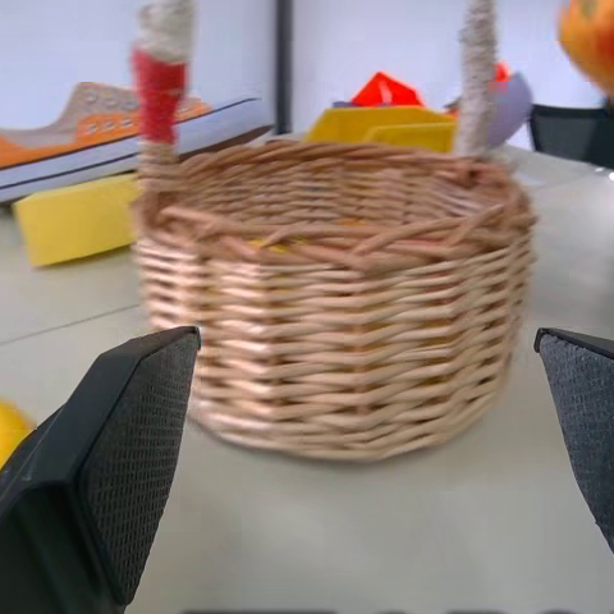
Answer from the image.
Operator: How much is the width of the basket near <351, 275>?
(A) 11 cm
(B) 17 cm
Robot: B
